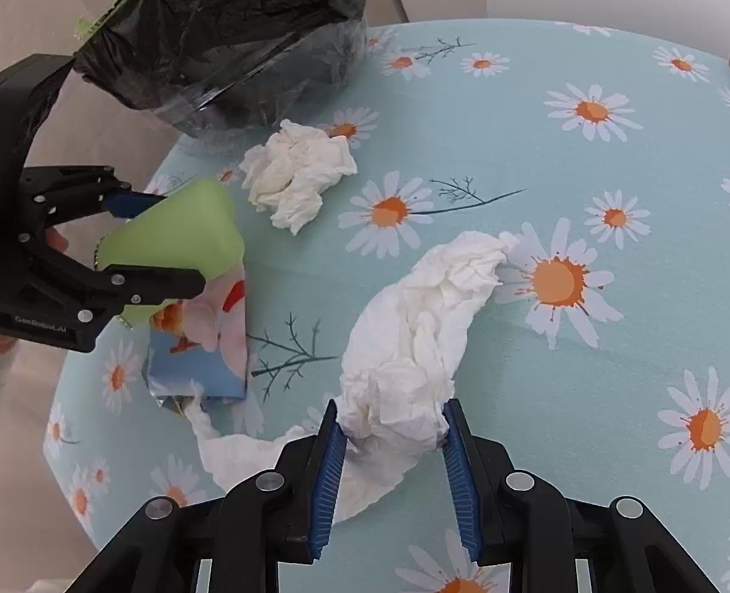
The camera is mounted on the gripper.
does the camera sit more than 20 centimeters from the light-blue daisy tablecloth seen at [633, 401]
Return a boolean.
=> false
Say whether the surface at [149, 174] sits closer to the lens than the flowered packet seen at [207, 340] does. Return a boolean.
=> false
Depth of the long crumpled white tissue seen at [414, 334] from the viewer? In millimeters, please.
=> 121 millimeters
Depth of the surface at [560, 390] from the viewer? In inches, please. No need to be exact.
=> 6 inches
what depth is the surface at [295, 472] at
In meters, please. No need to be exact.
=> 0.08 meters
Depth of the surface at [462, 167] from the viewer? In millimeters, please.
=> 214 millimeters
